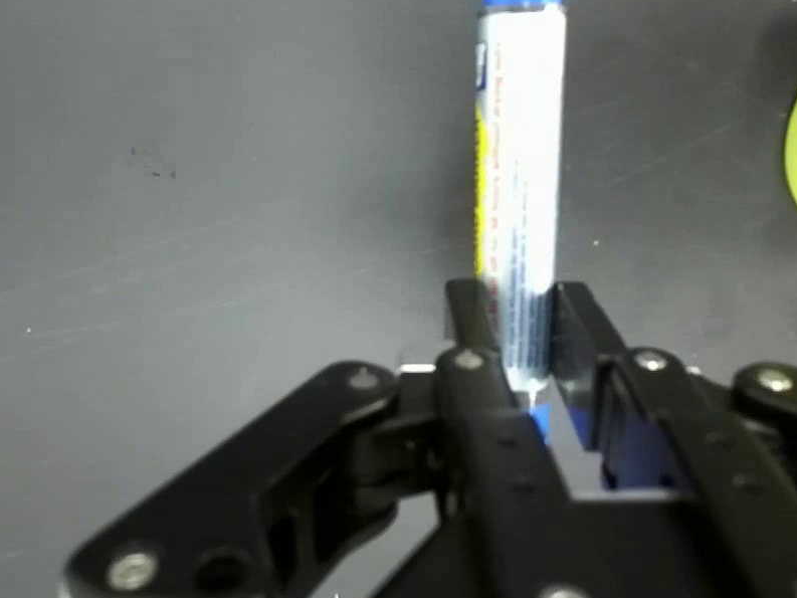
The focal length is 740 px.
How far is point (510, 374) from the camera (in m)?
0.170
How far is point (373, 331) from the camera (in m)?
0.287
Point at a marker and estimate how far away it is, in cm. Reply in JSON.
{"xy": [521, 18], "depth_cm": 15.2}
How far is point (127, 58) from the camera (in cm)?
27.1
